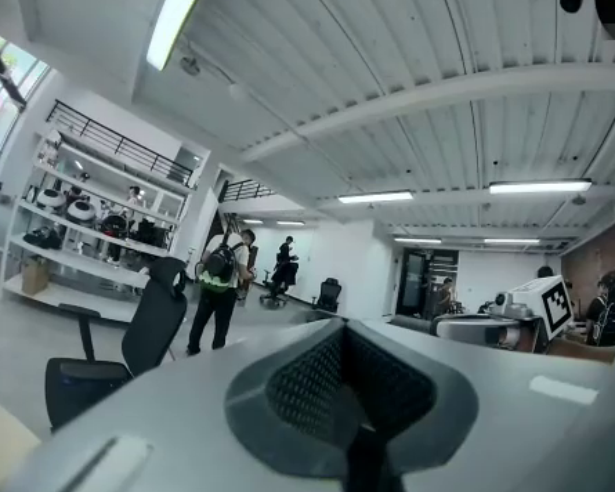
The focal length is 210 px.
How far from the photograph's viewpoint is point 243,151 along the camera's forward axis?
321.0 centimetres

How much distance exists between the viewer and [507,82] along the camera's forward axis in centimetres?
76.3

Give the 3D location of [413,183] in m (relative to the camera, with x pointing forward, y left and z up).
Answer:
(2.892, -1.667, 0.975)

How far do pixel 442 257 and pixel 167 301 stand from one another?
5.09 m

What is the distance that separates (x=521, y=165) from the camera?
1585mm

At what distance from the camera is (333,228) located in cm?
498.5

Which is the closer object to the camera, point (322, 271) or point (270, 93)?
point (270, 93)

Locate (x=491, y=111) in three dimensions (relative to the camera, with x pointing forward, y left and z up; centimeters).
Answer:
(116.4, -161.1, 117.2)

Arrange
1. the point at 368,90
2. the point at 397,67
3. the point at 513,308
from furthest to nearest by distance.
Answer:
the point at 368,90
the point at 397,67
the point at 513,308

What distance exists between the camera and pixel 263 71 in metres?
1.56

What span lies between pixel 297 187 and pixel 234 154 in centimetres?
145.8

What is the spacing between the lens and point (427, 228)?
13.941 ft

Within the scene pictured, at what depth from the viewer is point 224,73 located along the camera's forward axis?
1474mm

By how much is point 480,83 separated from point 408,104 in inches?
23.69

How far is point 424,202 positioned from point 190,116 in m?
3.89

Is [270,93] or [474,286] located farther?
[474,286]

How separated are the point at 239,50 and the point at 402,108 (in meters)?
1.55

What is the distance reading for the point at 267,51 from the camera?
4.386 feet

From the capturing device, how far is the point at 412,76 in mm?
1200

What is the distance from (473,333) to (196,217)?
3.35 m

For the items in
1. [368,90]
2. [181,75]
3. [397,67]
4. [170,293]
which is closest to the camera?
[170,293]

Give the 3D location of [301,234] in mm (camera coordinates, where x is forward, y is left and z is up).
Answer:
(5258, 143, 292)

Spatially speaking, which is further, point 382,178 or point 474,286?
point 474,286
